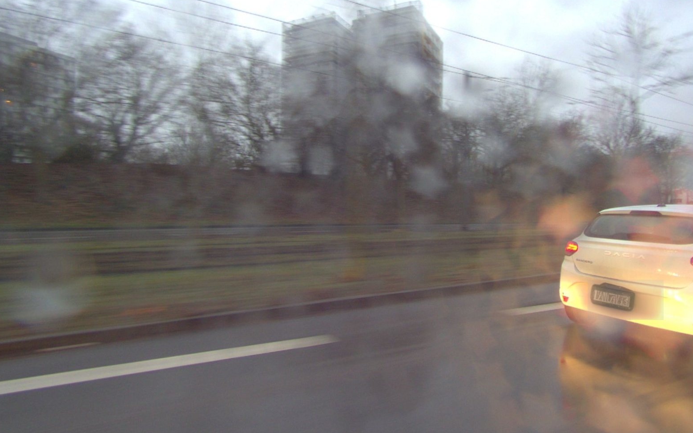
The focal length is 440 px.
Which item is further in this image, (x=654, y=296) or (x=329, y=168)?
(x=329, y=168)

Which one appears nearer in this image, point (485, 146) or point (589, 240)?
point (589, 240)

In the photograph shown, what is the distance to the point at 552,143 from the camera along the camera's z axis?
91.9ft

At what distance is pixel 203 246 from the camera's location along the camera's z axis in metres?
11.9

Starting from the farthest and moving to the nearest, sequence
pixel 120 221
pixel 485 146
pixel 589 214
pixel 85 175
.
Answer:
pixel 485 146 > pixel 85 175 > pixel 120 221 > pixel 589 214

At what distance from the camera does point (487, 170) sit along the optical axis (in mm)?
44468

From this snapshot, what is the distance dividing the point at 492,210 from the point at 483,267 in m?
36.4

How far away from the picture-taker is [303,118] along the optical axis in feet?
93.6

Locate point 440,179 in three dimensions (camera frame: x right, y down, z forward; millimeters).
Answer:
(10142, -3897, 47777)

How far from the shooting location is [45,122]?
22.6 m

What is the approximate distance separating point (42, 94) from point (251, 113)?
11626 mm

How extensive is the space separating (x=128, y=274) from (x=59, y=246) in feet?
17.7

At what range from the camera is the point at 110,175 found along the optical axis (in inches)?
1061

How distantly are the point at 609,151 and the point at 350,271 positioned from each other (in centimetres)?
3190

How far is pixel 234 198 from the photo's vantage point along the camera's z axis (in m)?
29.4

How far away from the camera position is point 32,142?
22.3 meters

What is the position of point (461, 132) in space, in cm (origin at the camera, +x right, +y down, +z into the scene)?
(621, -439, 2373)

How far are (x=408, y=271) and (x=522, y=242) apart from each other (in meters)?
7.47

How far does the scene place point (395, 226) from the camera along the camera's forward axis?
2122cm

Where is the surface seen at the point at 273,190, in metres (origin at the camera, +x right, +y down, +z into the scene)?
(-5.51, -1.93, 32.84)

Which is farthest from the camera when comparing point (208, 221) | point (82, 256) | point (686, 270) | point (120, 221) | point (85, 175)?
point (85, 175)

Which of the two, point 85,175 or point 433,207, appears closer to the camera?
point 85,175

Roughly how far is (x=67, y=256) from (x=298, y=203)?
890 inches
